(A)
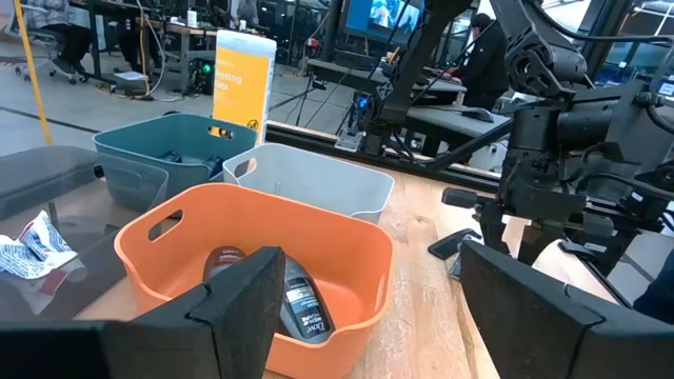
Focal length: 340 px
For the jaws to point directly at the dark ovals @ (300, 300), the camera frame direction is down.
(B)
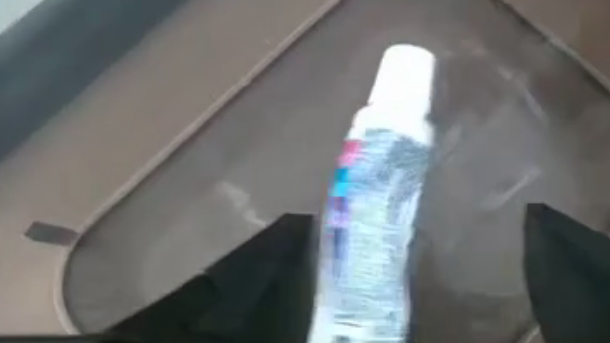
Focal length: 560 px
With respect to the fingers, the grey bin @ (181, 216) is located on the left.
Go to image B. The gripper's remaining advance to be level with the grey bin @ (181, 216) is 6 centimetres.
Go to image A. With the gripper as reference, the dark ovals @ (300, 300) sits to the left.
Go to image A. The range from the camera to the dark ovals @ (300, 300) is 28 centimetres.
